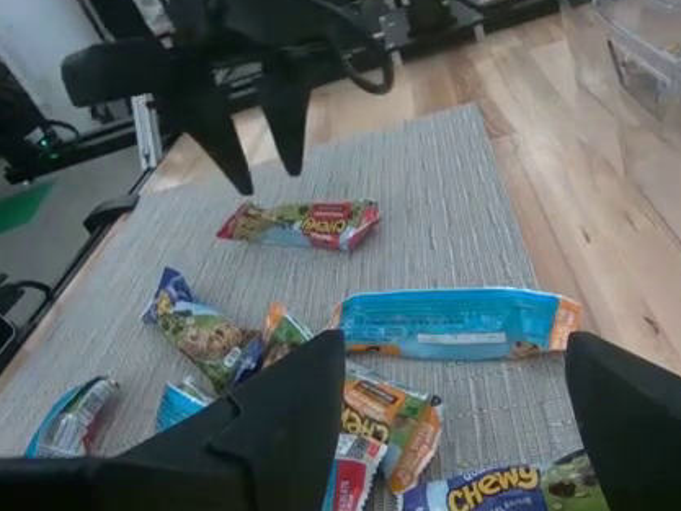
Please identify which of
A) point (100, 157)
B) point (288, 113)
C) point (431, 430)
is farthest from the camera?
point (100, 157)

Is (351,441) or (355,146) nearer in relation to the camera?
(351,441)

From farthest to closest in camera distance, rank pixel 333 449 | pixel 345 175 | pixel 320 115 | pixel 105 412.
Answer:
1. pixel 320 115
2. pixel 345 175
3. pixel 105 412
4. pixel 333 449

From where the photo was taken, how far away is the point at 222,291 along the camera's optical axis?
39.1cm

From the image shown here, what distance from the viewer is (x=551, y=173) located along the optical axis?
0.363m

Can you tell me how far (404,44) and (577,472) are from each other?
24.08 inches

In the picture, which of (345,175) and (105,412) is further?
(345,175)

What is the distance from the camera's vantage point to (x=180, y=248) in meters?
0.467

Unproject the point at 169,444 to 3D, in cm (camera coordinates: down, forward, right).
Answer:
(2.2, 6.4, -2.0)

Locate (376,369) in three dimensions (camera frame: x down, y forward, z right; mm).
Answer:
(59, 275, 19)

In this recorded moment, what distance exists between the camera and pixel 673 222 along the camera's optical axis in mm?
280

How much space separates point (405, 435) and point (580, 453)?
0.068 metres

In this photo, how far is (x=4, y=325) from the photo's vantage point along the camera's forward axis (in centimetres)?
43.2

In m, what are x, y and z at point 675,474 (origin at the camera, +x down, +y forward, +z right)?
(0.029, 0.065, 0.045)

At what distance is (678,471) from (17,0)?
429.5 centimetres

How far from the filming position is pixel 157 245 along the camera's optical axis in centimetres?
48.9

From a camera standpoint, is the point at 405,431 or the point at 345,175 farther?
the point at 345,175

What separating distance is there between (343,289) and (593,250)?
154mm

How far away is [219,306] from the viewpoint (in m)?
0.376

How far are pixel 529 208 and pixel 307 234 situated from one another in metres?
0.157

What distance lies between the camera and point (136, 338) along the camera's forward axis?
378 millimetres

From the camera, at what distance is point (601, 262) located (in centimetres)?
27.8

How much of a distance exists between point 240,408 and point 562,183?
33.0 centimetres
